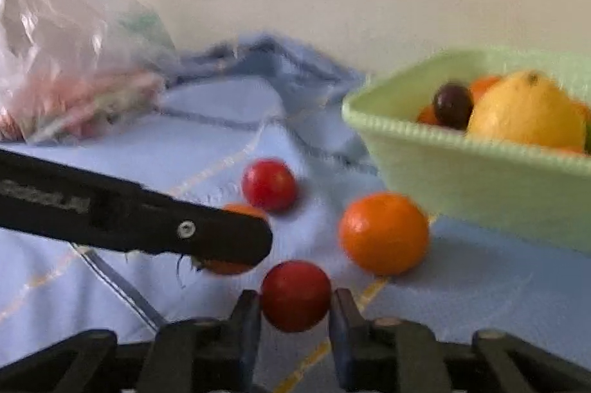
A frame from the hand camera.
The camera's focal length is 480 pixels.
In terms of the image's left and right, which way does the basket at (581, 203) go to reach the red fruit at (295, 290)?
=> left
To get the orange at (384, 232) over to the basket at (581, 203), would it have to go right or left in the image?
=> right
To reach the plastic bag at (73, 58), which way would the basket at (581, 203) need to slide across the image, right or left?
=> left
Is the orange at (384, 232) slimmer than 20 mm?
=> no
